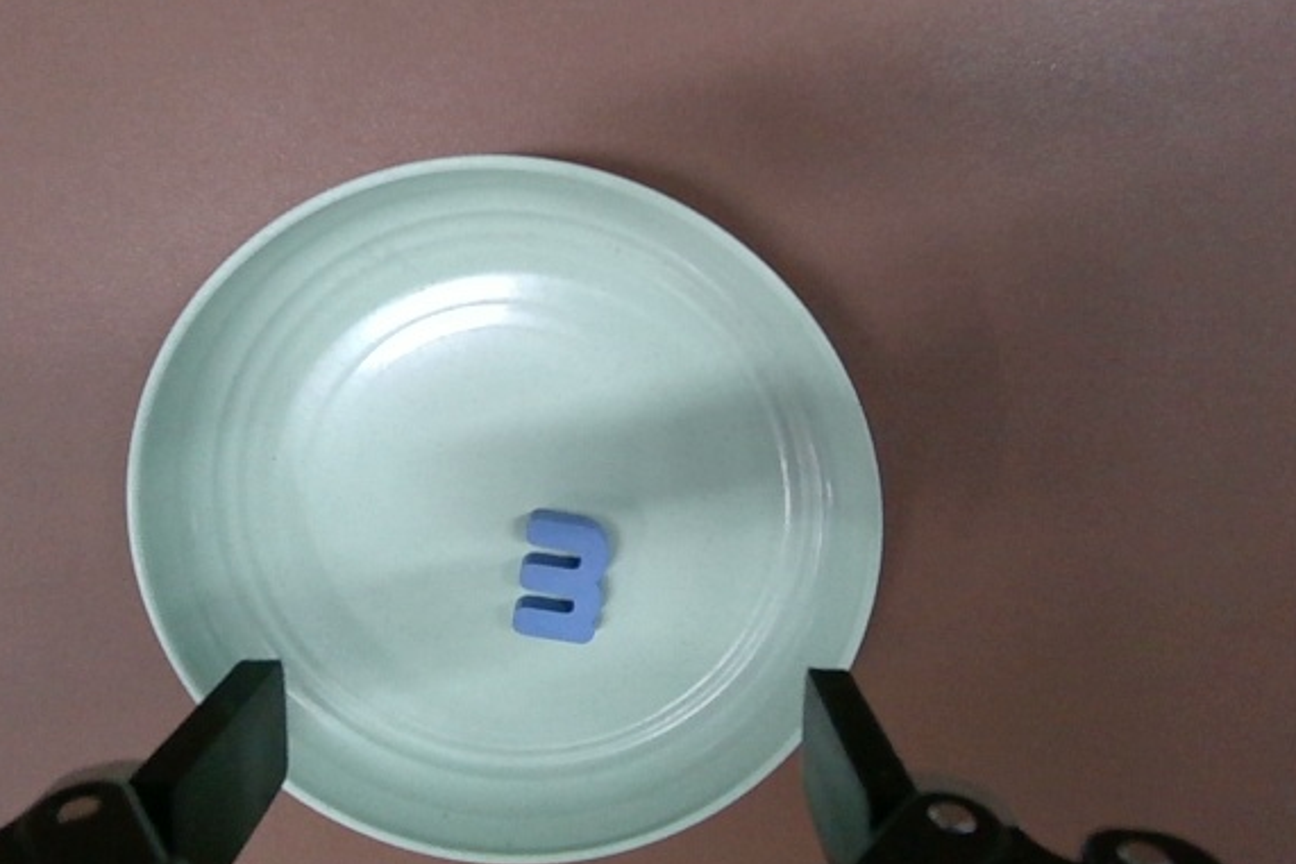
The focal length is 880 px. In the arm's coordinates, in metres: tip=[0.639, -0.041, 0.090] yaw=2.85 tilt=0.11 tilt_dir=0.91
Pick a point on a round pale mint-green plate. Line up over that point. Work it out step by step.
Round pale mint-green plate: at (278, 395)
Going straight down, the gripper lands at: (577, 540)
Gap right in the image ≈ -0.083 m
Gap up in the image ≈ 0.043 m
Image right, in the arm's axes = (cos(yaw), sin(yaw)) = (cos(2.85), sin(2.85)) = (-0.958, 0.287)
Image up, in the arm's axes = (-sin(yaw), cos(yaw)) = (-0.287, -0.958)
Move = gap right × image right + gap up × image up = -0.083 × (-0.958, 0.287) + 0.043 × (-0.287, -0.958) = (0.067, -0.065) m
Goal = tip + move = (0.639, -0.041) + (0.067, -0.065) = (0.706, -0.106) m
Distance to move = √(0.067² + (-0.065)²) = 0.093 m
Lined up to begin with (within 0.02 m)? 0.093 ≥ 0.02, so no
